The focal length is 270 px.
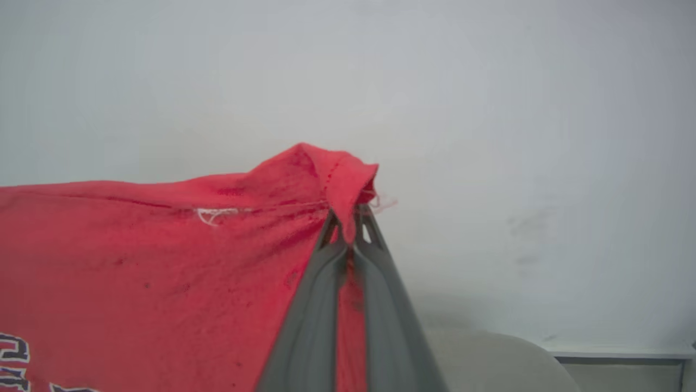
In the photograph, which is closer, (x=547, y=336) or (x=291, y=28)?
(x=291, y=28)

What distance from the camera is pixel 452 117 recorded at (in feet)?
1.30

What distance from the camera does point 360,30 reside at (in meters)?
0.35

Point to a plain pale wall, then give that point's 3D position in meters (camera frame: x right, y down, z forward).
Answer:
(516, 109), at (0.249, -0.123, 0.381)

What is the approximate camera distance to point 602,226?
45.9 cm

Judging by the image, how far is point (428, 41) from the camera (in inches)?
13.88

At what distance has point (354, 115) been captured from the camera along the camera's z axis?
40.7 cm

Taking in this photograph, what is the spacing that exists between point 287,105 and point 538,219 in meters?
0.47

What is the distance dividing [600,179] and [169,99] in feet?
2.33

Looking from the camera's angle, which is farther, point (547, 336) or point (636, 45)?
point (547, 336)

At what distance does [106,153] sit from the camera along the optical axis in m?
0.48

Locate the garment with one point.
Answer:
[162,261]

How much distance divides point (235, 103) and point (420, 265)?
45.4 centimetres

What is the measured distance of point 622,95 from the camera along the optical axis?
1.165 feet

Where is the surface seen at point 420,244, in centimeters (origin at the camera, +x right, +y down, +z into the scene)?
(14.3, 9.9, 51.5)

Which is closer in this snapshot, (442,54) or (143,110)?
(442,54)

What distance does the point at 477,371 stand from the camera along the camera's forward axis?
0.36 meters

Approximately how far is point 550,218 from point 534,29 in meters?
0.31

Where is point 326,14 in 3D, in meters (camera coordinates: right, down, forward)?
(-0.026, -0.238, 0.349)
